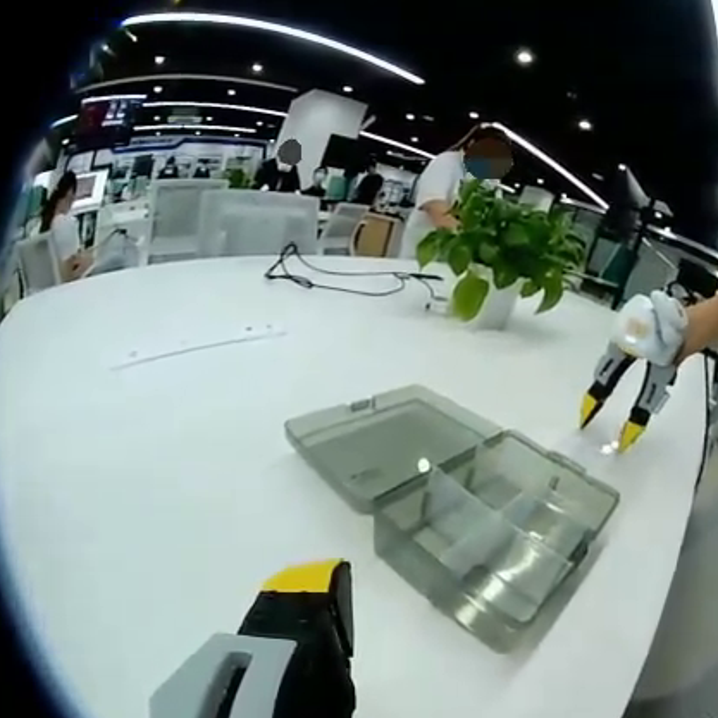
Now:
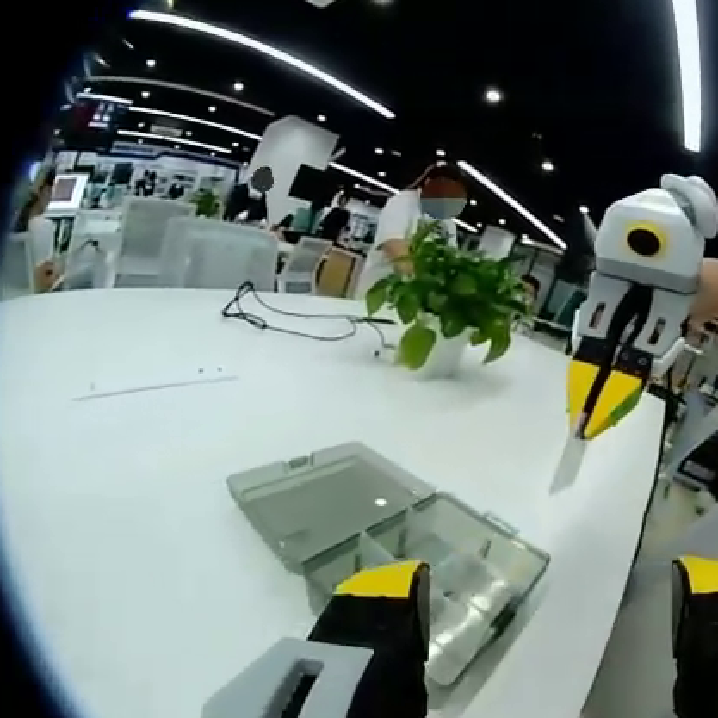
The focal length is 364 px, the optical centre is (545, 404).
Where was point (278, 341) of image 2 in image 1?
[325, 298]
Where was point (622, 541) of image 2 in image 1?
[680, 487]
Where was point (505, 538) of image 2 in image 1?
[573, 475]
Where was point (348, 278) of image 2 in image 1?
[387, 241]
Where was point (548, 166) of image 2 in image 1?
[585, 124]
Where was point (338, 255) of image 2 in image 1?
[375, 220]
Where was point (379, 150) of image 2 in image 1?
[410, 116]
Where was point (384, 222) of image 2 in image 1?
[424, 184]
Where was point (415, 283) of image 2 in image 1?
[466, 235]
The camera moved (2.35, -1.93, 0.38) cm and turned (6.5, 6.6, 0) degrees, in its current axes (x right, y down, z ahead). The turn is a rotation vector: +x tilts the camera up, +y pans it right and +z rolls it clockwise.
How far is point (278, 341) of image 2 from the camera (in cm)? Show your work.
In image 1: (325, 298)
Lens distortion: too large to triangulate
Depth ~ 55.9 cm
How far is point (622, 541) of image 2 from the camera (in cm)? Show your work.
In image 1: (680, 487)
Lens distortion: too large to triangulate
Depth ~ 42.8 cm
